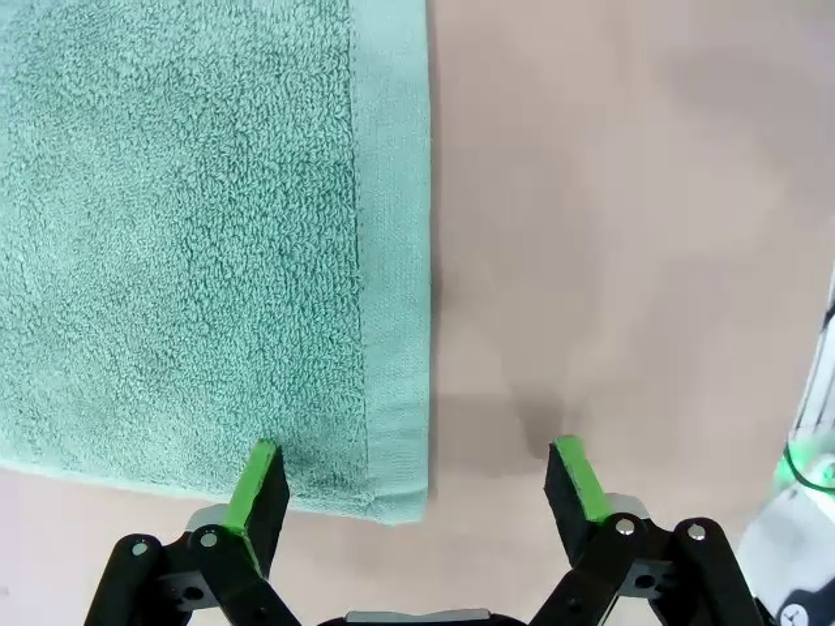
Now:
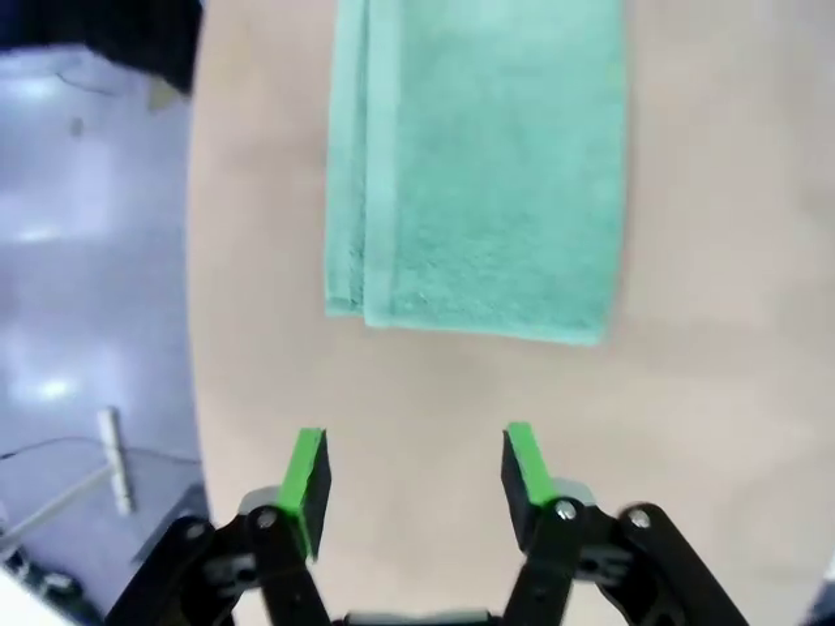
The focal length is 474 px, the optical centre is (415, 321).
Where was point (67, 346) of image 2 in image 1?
out of view
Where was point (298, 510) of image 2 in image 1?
on the gripper
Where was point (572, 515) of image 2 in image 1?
on the gripper
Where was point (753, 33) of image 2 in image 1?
out of view
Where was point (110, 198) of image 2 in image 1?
out of view
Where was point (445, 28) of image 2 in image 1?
out of view
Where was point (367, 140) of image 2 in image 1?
out of view
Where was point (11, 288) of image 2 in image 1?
out of view
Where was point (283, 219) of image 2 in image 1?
out of view
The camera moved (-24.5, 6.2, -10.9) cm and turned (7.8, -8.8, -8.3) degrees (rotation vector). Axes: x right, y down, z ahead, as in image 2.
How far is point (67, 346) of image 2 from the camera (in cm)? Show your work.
Match in image 1: out of view, so can't triangulate
Depth by eye ~ 156.4 cm
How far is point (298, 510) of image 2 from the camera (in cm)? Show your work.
Match in image 1: it moves with the camera, so can't triangulate
Depth by eye ~ 10.4 cm
